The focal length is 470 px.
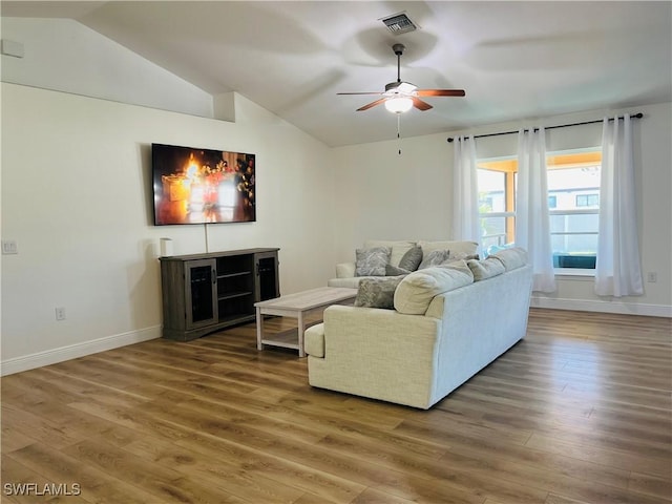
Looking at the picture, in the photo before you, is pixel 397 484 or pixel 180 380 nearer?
pixel 397 484

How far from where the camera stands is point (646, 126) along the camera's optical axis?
543cm

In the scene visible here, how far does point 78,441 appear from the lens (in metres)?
2.74

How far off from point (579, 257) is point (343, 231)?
3.53 m

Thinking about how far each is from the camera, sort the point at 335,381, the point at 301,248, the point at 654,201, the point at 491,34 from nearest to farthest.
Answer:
the point at 335,381, the point at 491,34, the point at 654,201, the point at 301,248

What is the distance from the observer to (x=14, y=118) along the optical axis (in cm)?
407

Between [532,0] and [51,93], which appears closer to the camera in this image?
[532,0]

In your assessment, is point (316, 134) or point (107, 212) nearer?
point (107, 212)

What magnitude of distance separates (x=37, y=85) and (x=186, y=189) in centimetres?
168

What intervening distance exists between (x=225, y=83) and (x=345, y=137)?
7.14ft

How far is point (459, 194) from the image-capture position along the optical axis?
258 inches

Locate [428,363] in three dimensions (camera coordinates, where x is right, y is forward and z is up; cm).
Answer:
(58, 295, -70)

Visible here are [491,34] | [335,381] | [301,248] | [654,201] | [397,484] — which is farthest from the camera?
[301,248]

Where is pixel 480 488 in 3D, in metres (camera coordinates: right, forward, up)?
(0.65, 2.13, -1.07)

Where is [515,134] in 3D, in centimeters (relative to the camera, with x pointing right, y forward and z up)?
(238, 628, 156)

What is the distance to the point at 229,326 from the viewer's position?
5.49 metres

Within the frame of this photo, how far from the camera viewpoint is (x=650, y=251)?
547 cm

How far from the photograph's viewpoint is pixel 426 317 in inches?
116

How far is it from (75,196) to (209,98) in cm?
233

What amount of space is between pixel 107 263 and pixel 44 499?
2958mm

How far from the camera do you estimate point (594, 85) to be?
5023 mm

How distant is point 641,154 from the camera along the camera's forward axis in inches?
215

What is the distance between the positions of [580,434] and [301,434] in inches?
61.6
